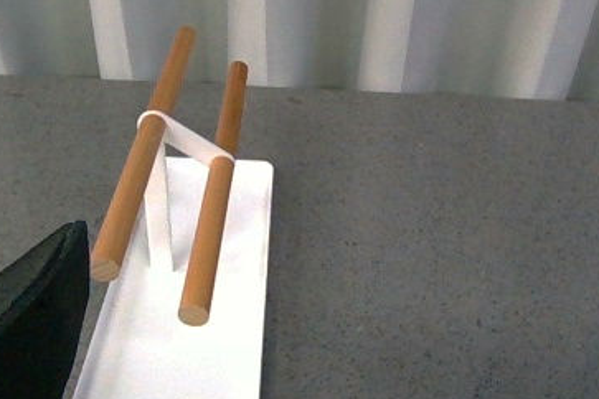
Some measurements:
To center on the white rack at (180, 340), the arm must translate left.
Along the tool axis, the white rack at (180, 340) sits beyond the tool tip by 0.212 m.
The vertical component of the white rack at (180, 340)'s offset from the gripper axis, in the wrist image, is 0.266 m down.
